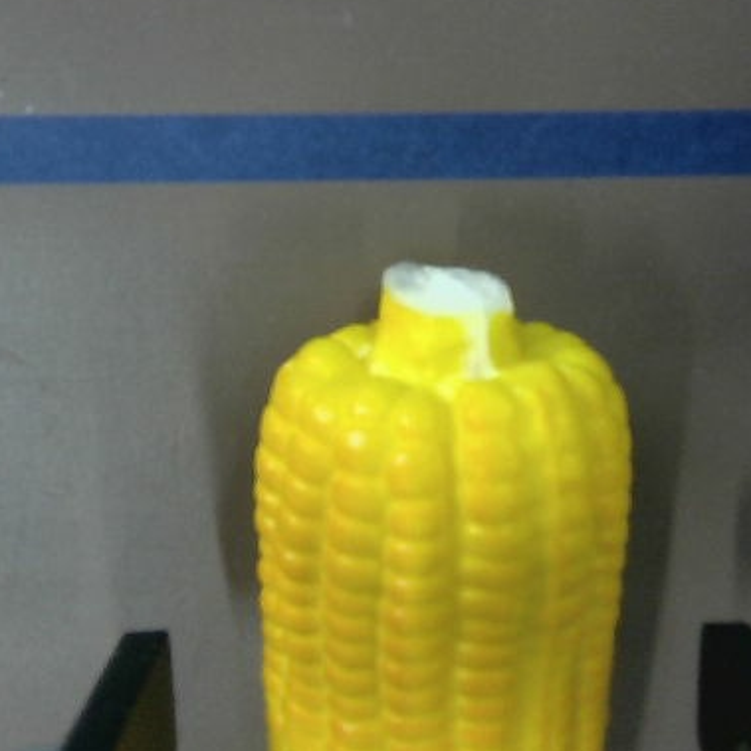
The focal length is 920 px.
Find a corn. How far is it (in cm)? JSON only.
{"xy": [444, 462], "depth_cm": 10.9}
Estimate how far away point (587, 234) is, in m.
0.14
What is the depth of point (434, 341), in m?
0.12
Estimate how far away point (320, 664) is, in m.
0.12
